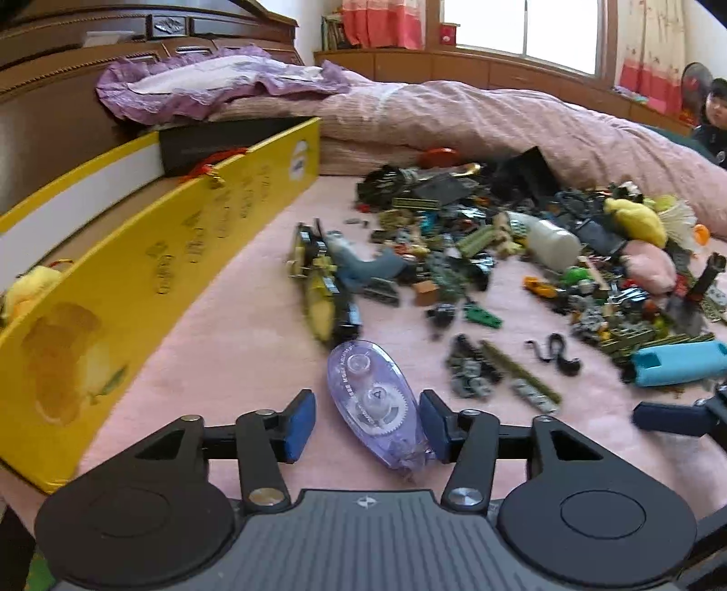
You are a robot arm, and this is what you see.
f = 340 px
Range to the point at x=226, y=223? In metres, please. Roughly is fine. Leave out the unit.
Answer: 0.26
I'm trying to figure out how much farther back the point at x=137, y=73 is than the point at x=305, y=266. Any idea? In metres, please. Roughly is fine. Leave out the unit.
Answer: 0.19
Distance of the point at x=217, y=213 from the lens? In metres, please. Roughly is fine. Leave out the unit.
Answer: 0.24
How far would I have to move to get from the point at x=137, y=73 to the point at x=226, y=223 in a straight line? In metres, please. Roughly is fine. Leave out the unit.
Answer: 0.58
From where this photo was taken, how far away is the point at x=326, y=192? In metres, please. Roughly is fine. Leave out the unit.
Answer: 0.42
